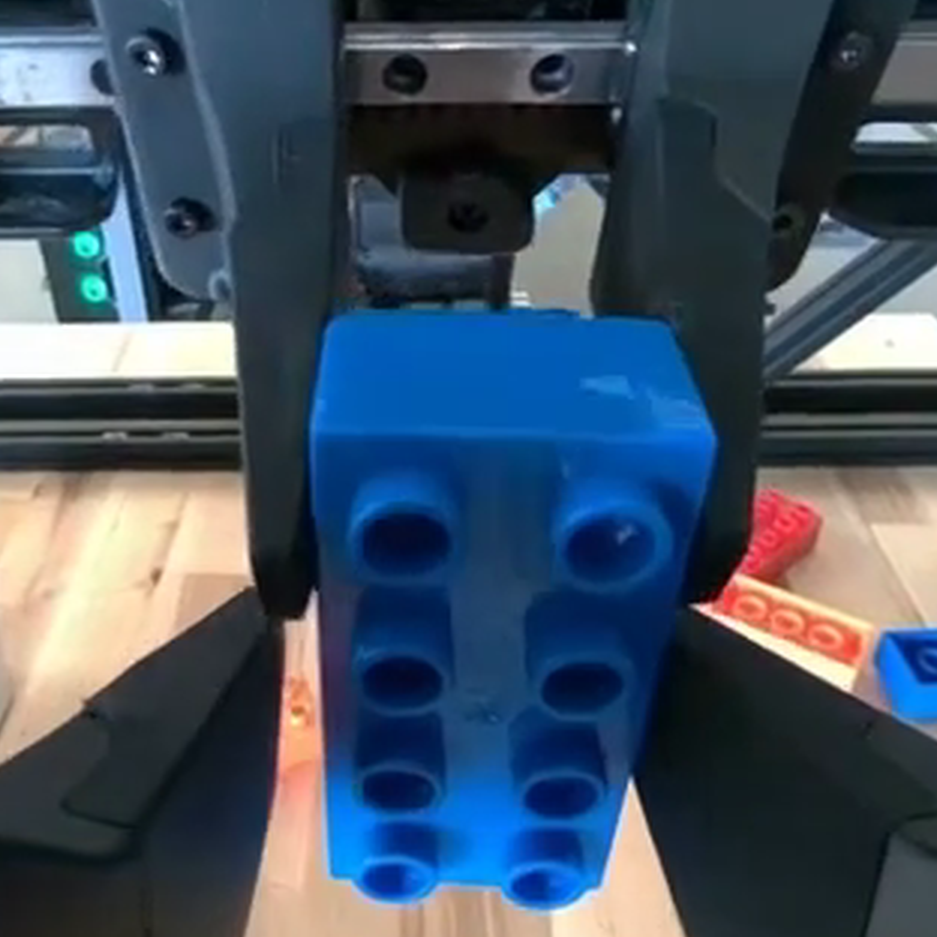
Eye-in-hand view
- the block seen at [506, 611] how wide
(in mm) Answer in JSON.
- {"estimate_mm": 31}
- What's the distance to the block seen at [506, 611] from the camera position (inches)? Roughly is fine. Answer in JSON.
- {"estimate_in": 3}
